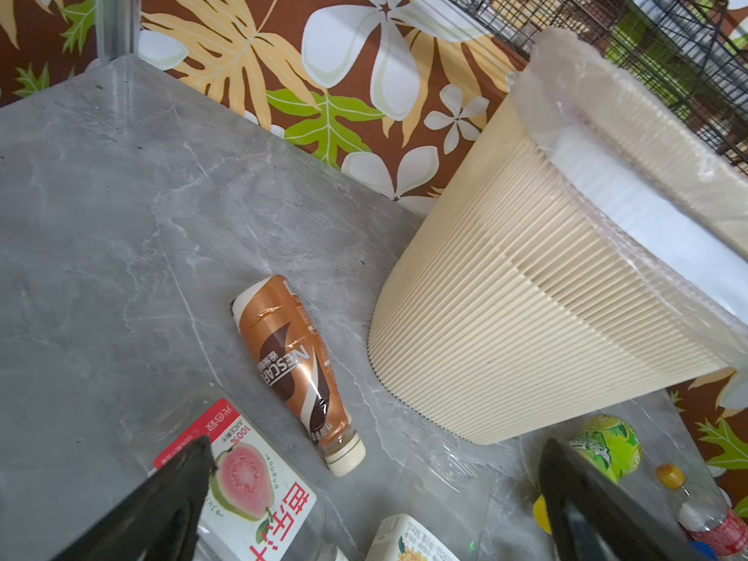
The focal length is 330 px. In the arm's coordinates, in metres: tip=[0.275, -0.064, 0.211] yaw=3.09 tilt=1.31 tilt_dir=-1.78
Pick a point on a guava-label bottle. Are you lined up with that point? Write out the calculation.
Guava-label bottle: at (250, 492)
Where the gripper would land if lowered straight down: (236, 545)
Offset right in the image ≈ 0.002 m
Offset up in the image ≈ 0.024 m
Image right, in the arm's axes = (cos(yaw), sin(yaw)) = (cos(3.09), sin(3.09)) = (-0.999, 0.052)
Image up, in the arm's axes = (-sin(yaw), cos(yaw)) = (-0.052, -0.999)
Move = offset right × image right + offset up × image up = 0.002 × (-0.999, 0.052) + 0.024 × (-0.052, -0.999) = (-0.003, -0.024) m
Target = tip + move = (0.275, -0.064) + (-0.003, -0.024) = (0.272, -0.088) m
Length of the move = √((-0.003)² + (-0.024)²) = 0.024 m
Lined up (within 0.02 m)? 0.024 ≥ 0.02, so no
